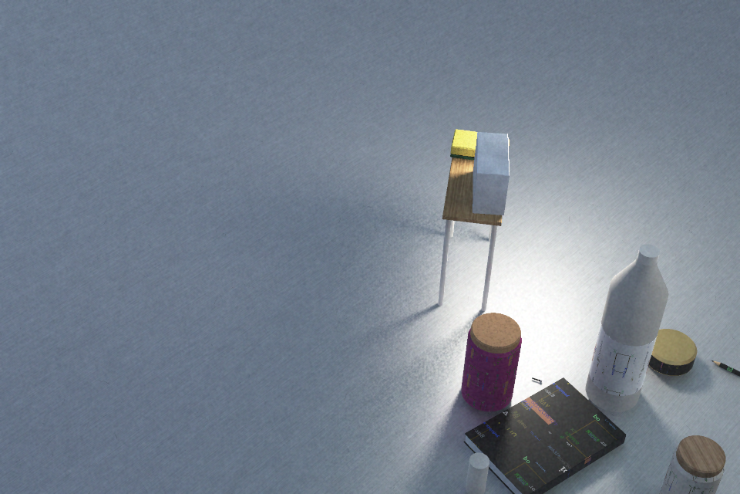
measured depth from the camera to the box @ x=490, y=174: 1.7 m
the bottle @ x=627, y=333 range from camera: 1.6 m
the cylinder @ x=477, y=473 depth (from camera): 1.5 m
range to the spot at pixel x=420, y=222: 2.1 m
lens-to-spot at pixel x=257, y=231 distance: 2.0 m
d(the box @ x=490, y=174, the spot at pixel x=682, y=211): 0.6 m
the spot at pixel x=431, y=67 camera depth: 2.5 m
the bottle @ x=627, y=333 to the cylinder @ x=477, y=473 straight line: 0.3 m
